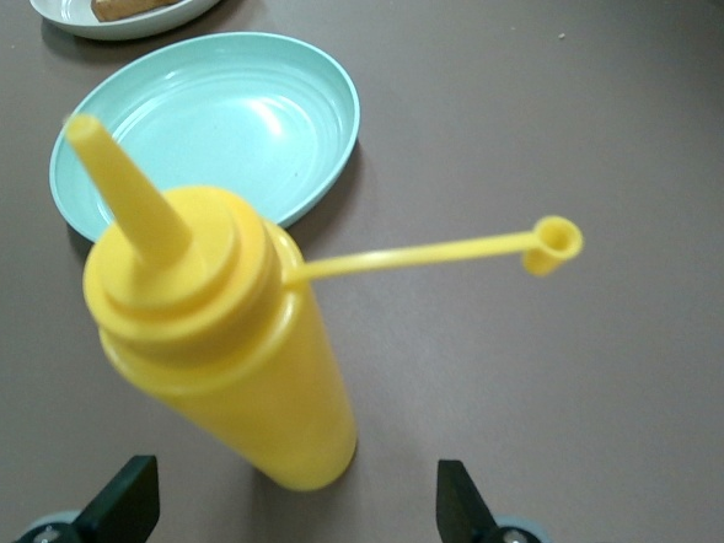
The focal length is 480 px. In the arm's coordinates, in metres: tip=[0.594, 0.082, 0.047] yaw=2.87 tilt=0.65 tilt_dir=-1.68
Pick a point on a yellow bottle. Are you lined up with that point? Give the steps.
Yellow bottle: pixel (203, 326)
Going straight down, the gripper lands at: (302, 470)
Gap right in the picture ≈ -0.001 m
Gap up in the picture ≈ 0.008 m
Picture right, in the arm's axes = (cos(yaw), sin(yaw)) = (cos(2.87), sin(2.87)) = (-0.963, 0.268)
Picture up, in the arm's axes = (-sin(yaw), cos(yaw)) = (-0.268, -0.963)
Move = gap right × picture right + gap up × picture up = -0.001 × (-0.963, 0.268) + 0.008 × (-0.268, -0.963) = (-0.001, -0.008) m
Goal = tip + move = (0.594, 0.082) + (-0.001, -0.008) = (0.593, 0.074) m
Length of the move = √((-0.001)² + (-0.008)²) = 0.008 m
Lined up (within 0.02 m)? 0.008 < 0.02, so yes
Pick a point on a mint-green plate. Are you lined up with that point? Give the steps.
Mint-green plate: pixel (247, 113)
Going straight down, the gripper lands at: (302, 470)
Gap right in the picture ≈ -0.052 m
Gap up in the picture ≈ 0.249 m
Picture right, in the arm's axes = (cos(yaw), sin(yaw)) = (cos(2.87), sin(2.87)) = (-0.963, 0.268)
Picture up, in the arm's axes = (-sin(yaw), cos(yaw)) = (-0.268, -0.963)
Move = gap right × picture right + gap up × picture up = -0.052 × (-0.963, 0.268) + 0.249 × (-0.268, -0.963) = (-0.017, -0.254) m
Goal = tip + move = (0.594, 0.082) + (-0.017, -0.254) = (0.577, -0.172) m
Length of the move = √((-0.017)² + (-0.254)²) = 0.255 m
Lined up (within 0.02 m)? 0.255 ≥ 0.02, so no
